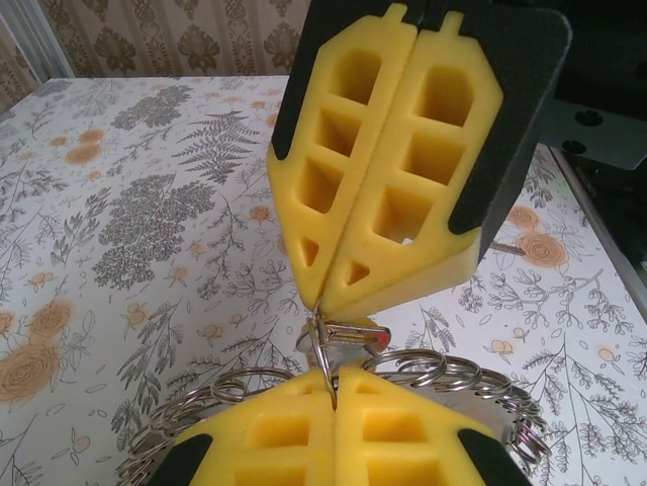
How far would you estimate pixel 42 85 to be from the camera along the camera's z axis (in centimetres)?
60.8

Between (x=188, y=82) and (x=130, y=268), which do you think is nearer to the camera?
(x=130, y=268)

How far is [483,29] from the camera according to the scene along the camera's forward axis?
6.9cm

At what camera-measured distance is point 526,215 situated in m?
0.358

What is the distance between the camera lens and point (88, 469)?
225mm

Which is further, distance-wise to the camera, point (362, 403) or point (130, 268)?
point (130, 268)

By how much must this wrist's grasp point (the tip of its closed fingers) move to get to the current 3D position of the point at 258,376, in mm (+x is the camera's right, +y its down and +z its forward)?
(-47, 53, 165)

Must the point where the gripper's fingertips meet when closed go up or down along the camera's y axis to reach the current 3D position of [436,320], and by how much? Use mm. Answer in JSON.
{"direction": "down", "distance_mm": 21}

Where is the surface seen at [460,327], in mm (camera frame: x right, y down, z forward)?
(95, 60, 279)

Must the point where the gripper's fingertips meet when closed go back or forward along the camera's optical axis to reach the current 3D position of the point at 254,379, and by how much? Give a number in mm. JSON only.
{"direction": "forward", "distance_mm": 165}

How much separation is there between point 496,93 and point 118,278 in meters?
0.330

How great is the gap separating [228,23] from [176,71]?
0.130 metres

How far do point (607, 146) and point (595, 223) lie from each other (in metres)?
0.290

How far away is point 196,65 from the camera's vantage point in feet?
2.122

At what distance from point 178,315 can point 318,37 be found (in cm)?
25.9

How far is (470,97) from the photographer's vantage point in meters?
0.073

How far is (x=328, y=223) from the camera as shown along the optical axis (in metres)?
0.085

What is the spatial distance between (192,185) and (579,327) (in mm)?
366

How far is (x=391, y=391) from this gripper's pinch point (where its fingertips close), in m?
0.020

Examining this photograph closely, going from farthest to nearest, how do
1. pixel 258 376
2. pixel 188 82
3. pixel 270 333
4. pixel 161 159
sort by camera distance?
pixel 188 82, pixel 161 159, pixel 270 333, pixel 258 376

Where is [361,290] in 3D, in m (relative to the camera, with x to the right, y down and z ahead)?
(0.007, 0.010, 0.083)

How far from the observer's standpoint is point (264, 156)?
441mm

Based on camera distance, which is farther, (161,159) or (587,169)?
(161,159)

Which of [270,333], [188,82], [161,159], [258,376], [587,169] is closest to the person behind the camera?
[258,376]

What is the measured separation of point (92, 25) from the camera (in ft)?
2.025

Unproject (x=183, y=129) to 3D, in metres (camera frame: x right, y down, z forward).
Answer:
(-0.180, -0.144, 0.493)

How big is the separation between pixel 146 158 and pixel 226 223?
0.530ft
